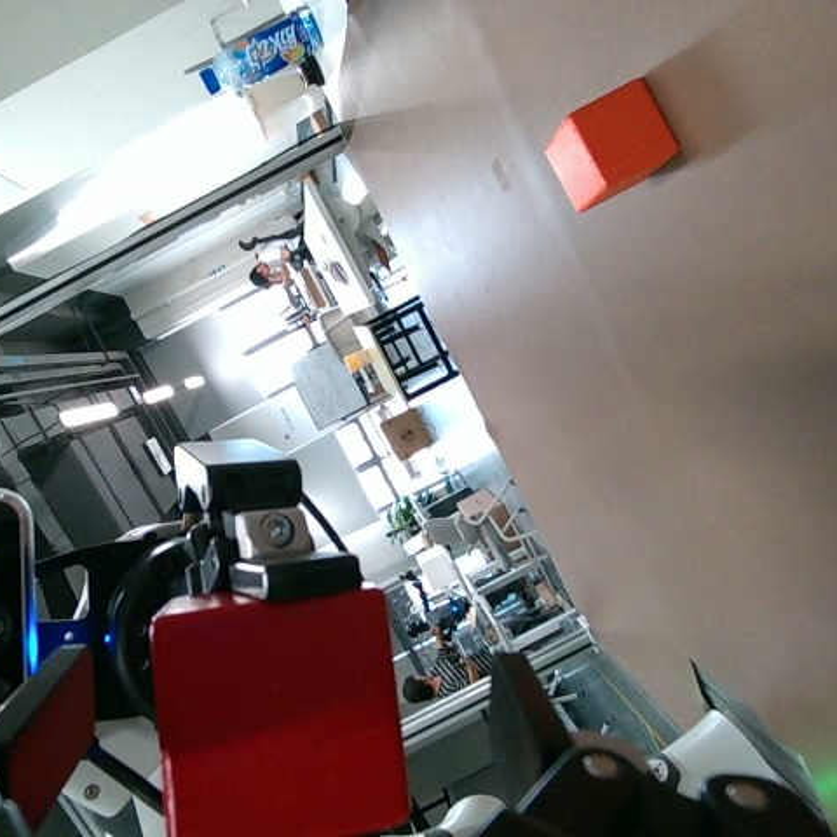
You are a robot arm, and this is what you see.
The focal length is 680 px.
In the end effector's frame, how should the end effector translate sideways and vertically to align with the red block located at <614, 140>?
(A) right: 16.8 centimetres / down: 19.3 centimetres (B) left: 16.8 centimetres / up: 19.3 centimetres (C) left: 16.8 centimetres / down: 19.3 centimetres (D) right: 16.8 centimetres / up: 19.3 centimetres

D

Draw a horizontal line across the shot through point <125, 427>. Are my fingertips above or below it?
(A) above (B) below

B

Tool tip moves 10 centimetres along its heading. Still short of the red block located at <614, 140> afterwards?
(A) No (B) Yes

B

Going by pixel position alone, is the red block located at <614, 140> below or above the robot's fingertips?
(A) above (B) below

A

